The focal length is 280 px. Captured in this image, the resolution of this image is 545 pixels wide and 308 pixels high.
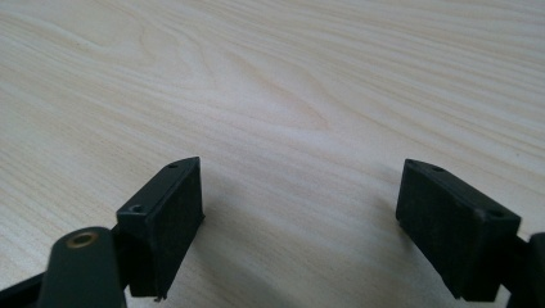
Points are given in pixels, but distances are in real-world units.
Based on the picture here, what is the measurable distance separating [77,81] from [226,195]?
10.0 centimetres

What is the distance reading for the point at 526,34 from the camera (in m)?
0.15

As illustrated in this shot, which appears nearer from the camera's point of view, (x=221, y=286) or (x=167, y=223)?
(x=167, y=223)

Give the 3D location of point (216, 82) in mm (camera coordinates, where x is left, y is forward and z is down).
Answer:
(27, 137, -35)

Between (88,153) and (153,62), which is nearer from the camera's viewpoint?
(88,153)

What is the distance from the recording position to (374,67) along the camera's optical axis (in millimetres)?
142

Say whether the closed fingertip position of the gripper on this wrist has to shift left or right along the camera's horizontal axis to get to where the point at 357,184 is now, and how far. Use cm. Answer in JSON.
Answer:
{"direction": "right", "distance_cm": 2.5}

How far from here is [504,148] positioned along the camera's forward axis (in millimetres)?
118

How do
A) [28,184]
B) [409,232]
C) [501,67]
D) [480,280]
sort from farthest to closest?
[501,67]
[28,184]
[409,232]
[480,280]

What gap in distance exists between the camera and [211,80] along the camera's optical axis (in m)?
0.14

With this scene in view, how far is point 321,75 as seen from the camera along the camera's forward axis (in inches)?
5.49

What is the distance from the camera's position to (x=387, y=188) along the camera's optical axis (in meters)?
0.11

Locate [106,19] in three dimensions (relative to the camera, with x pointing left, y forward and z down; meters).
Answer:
(0.098, 0.163, -0.079)

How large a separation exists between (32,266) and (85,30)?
129mm

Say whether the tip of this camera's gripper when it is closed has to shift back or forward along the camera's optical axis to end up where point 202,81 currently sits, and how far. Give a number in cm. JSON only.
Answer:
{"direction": "forward", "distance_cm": 2.5}

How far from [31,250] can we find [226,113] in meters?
0.09

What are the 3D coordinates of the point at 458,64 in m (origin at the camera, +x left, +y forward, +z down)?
(-0.096, 0.143, -0.046)

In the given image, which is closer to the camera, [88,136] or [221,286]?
[221,286]

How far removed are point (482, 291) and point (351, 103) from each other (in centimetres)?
8.7

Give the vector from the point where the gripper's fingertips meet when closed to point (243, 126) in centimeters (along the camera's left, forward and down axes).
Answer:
(2.1, 1.2, -1.9)

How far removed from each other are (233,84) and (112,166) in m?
0.07

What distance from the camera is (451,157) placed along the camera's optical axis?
0.12 m

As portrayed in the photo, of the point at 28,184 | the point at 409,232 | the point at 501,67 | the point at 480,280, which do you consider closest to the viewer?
the point at 480,280

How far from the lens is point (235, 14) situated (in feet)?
0.54

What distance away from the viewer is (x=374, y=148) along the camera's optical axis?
118 mm

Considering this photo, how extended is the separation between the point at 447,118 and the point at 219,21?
0.13 m

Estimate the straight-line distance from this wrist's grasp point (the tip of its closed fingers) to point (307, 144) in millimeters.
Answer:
14
